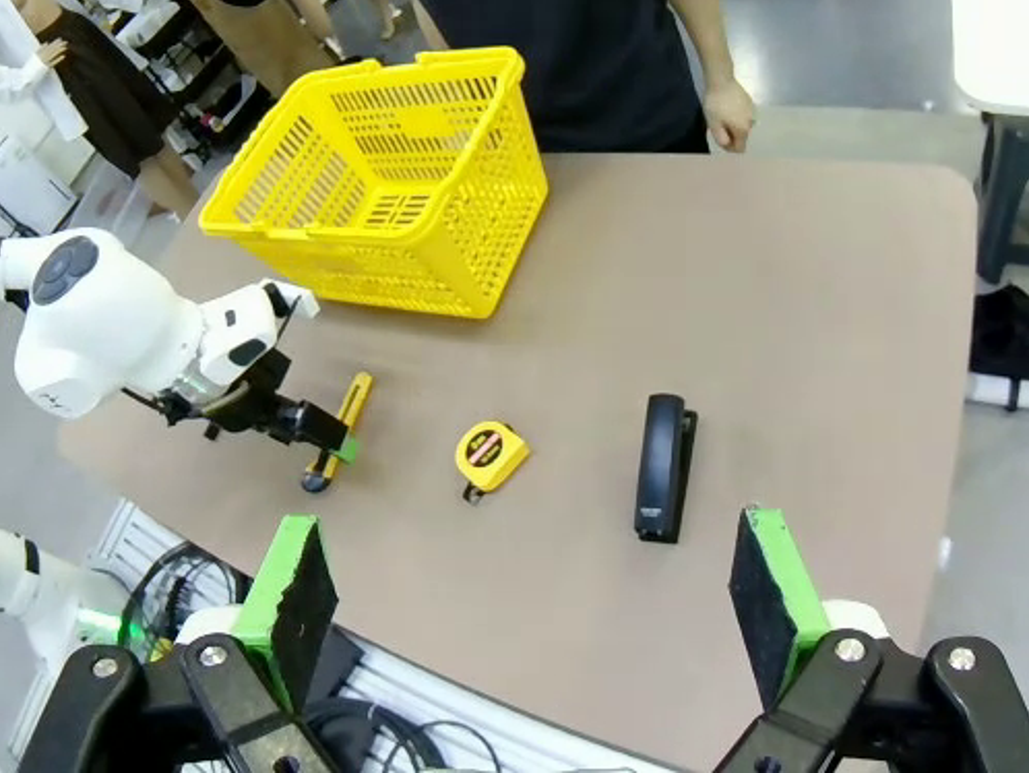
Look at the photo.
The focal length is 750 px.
Which one is farther, camera-wise: the yellow basket or the black stapler?
The yellow basket
How long is it, the black stapler?
0.120 m
What's the straight distance from the black stapler located at (662, 468) over to the yellow basket located at (389, 187)?
0.589 m
